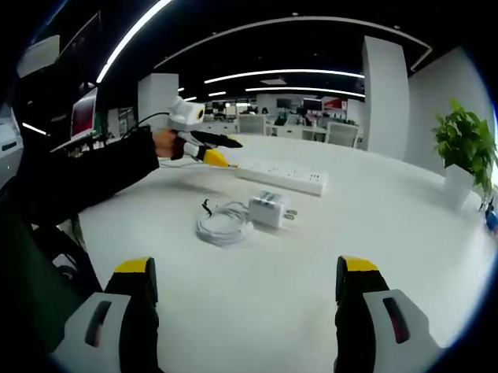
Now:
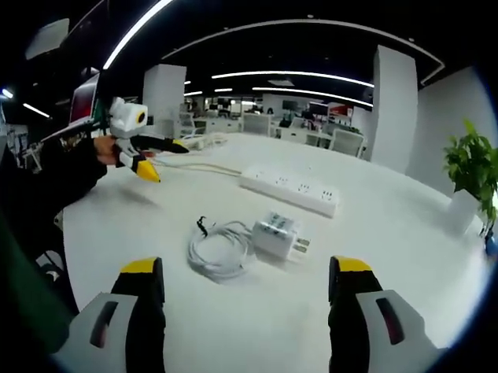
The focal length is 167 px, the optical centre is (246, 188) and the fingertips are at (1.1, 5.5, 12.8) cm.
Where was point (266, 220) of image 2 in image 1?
[258, 196]
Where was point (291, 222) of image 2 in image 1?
[279, 196]
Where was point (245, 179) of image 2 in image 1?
[242, 171]
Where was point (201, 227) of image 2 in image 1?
[206, 208]
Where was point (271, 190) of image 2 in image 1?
[265, 178]
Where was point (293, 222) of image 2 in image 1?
[282, 196]
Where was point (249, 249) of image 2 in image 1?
[246, 221]
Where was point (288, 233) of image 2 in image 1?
[276, 203]
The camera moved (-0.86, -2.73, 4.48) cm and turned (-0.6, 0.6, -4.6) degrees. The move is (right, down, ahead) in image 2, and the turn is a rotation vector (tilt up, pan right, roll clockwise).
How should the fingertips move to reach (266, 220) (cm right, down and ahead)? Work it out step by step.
Same point in image 1: (258, 196)
Lens distortion: small
Without the rotation = (258, 196) rotated by (0.6, -0.6, 4.6) degrees = (256, 195)
Parallax in y = 195 - 220 = -25 px
Pixels from centre = 195 - 188 = 7 px
Depth = (focal length * move down - pixels from centre * move ahead) / parallax = (167 * (-2.73) - 7 * 4.48) / (-25) = (-455.91 - 31.36) / (-25) = -487.27 / (-25) = 19.5 cm
Right of the camera = (x - centre x) * depth / focal length = (266 - 246) * 19.5 / 167 = 2.3 cm
Down from the camera = (y - centre y) * depth / focal length = (220 - 188) * 19.5 / 167 = 3.7 cm
From the fingertips = (right, down, depth) - fingertips = (2.3, 3.7, 19.5) - (1.1, 5.5, 12.8) = (1.2, -1.8, 6.7) cm
Would closing now pinch that exact spot? no
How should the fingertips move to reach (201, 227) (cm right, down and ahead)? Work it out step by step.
Same point in image 1: (206, 208)
Lens distortion: small
Without the rotation = (206, 208) rotated by (0.6, -0.6, 4.6) degrees = (203, 203)
Parallax in y = 203 - 227 = -24 px
Pixels from centre = 203 - 188 = 15 px
Depth = (focal length * move down - pixels from centre * move ahead) / parallax = (167 * (-2.73) - 15 * 4.48) / (-24) = (-455.91 - 67.2) / (-24) = -523.11 / (-24) = 21.8 cm
Right of the camera ≈ -6.1 cm
Down from the camera ≈ 5.3 cm
From the fingertips = (right, down, depth) - fingertips = (-6.1, 5.3, 21.8) - (1.1, 5.5, 12.8) = (-7.2, -0.2, 9.0) cm
Would closing now pinch that exact spot? no
